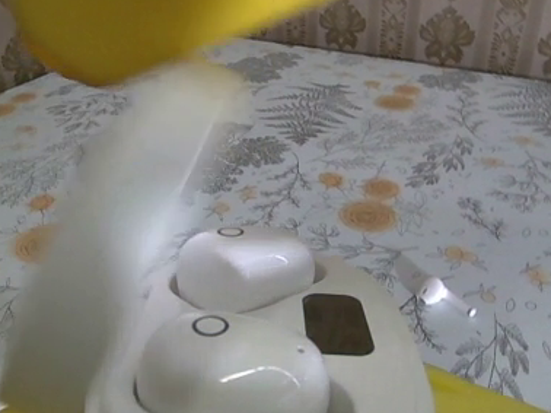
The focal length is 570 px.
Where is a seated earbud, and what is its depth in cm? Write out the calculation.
Pixel: (247, 378)
Edge pixels: (144, 348), (327, 406)
Size in the image = sqrt((327 - 144)**2 + (406 - 348)**2) = 192 px
True size ~ 2.1 cm
Distance = focal length * true size / size in the image = 570 * 2.1 / 192 = 6.2 cm
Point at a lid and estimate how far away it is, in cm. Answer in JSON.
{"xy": [180, 123], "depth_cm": 5.9}
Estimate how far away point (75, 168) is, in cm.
47.3
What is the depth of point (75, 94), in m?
0.626
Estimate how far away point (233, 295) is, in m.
0.079
